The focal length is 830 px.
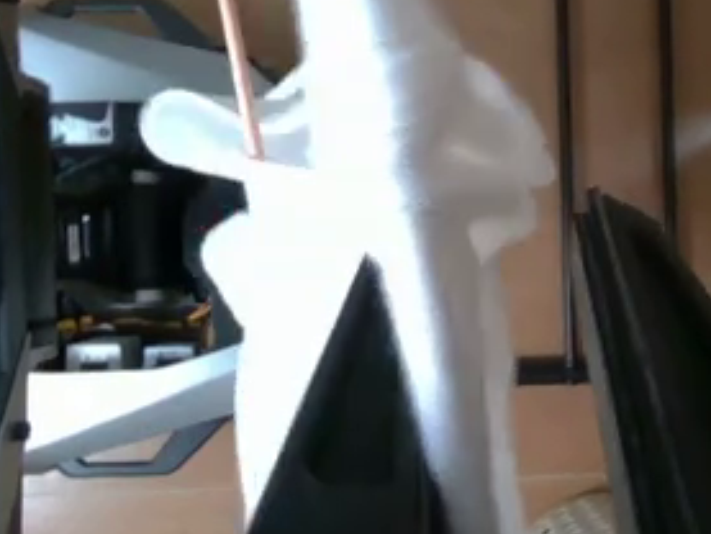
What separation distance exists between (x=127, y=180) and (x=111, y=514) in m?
0.546

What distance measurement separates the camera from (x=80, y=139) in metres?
1.073

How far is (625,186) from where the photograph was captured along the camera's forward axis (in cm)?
124.1

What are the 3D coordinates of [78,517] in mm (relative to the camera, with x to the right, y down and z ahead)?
(-414, 379, 1315)

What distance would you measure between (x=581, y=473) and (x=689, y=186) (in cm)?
47.9

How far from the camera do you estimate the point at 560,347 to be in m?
1.238

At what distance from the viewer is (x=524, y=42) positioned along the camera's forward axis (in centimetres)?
124.2

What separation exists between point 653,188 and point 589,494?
0.480 metres

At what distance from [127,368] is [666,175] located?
83.1 cm

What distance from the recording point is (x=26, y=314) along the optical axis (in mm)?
466

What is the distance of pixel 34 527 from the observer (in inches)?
52.07

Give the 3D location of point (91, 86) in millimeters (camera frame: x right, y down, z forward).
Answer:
(-320, -226, 1058)

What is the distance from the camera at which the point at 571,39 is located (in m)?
1.238

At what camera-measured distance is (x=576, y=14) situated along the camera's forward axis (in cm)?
123.8

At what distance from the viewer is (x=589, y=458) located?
1.234m

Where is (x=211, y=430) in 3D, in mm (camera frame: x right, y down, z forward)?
(-171, 199, 1049)
